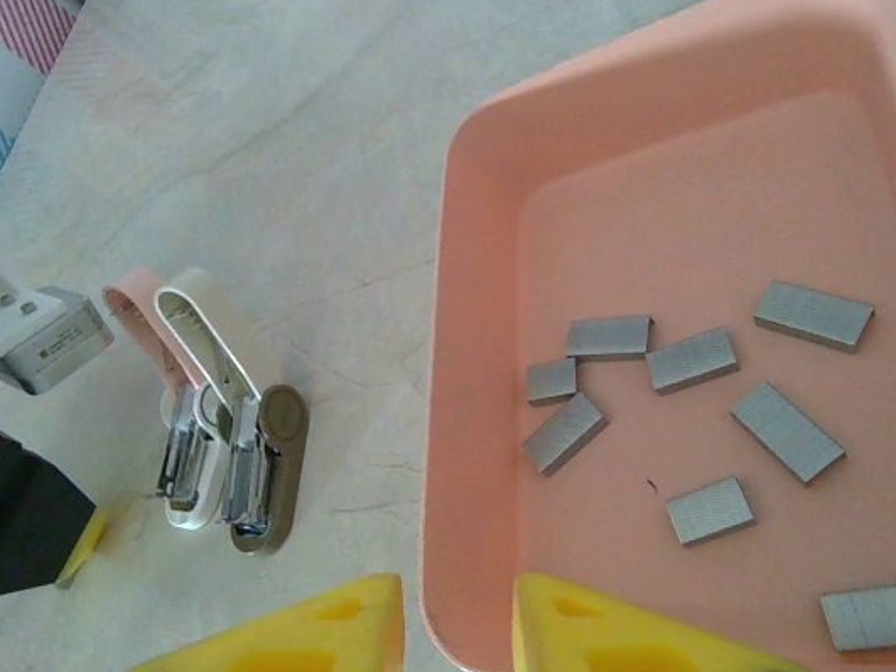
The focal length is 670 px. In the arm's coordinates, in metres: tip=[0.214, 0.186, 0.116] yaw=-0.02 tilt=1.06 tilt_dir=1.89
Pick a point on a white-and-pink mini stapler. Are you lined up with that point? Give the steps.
White-and-pink mini stapler: at (191, 382)
Going straight down, the gripper lands at: (663, 658)
Gap right in the picture ≈ -0.181 m
Gap up in the picture ≈ 0.119 m
Picture right, in the arm's axes = (cos(yaw), sin(yaw)) = (cos(-0.02), sin(-0.02)) = (1.000, -0.020)
Picture up, in the arm's axes = (-sin(yaw), cos(yaw)) = (0.020, 1.000)
Move = gap right × picture right + gap up × picture up = -0.181 × (1.000, -0.020) + 0.119 × (0.020, 1.000) = (-0.179, 0.123) m
Goal = tip + move = (0.214, 0.186) + (-0.179, 0.123) = (0.035, 0.309) m
Distance to move = √((-0.179)² + 0.123²) = 0.217 m
Lined up (within 0.02 m)? 0.217 ≥ 0.02, so no
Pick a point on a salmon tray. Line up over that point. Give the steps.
Salmon tray: at (478, 375)
Going straight down, the gripper lands at: (663, 658)
Gap right in the picture ≈ -0.038 m
Gap up in the picture ≈ 0.082 m
Picture right, in the arm's axes = (cos(yaw), sin(yaw)) = (cos(-0.02), sin(-0.02)) = (1.000, -0.020)
Picture up, in the arm's axes = (-sin(yaw), cos(yaw)) = (0.020, 1.000)
Move = gap right × picture right + gap up × picture up = -0.038 × (1.000, -0.020) + 0.082 × (0.020, 1.000) = (-0.036, 0.083) m
Goal = tip + move = (0.214, 0.186) + (-0.036, 0.083) = (0.178, 0.269) m
Distance to move = √((-0.036)² + 0.083²) = 0.090 m
Lined up before moving (within 0.02 m)? 0.090 ≥ 0.02, so no
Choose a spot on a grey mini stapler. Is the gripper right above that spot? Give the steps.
Grey mini stapler: at (262, 466)
Going straight down, the gripper lands at: (663, 658)
Gap right in the picture ≈ -0.141 m
Gap up in the picture ≈ 0.075 m
Picture right, in the arm's axes = (cos(yaw), sin(yaw)) = (cos(-0.02), sin(-0.02)) = (1.000, -0.020)
Picture up, in the arm's axes = (-sin(yaw), cos(yaw)) = (0.020, 1.000)
Move = gap right × picture right + gap up × picture up = -0.141 × (1.000, -0.020) + 0.075 × (0.020, 1.000) = (-0.139, 0.078) m
Goal = tip + move = (0.214, 0.186) + (-0.139, 0.078) = (0.075, 0.264) m
Distance to move = √((-0.139)² + 0.078²) = 0.159 m
Lined up (within 0.02 m)? 0.159 ≥ 0.02, so no
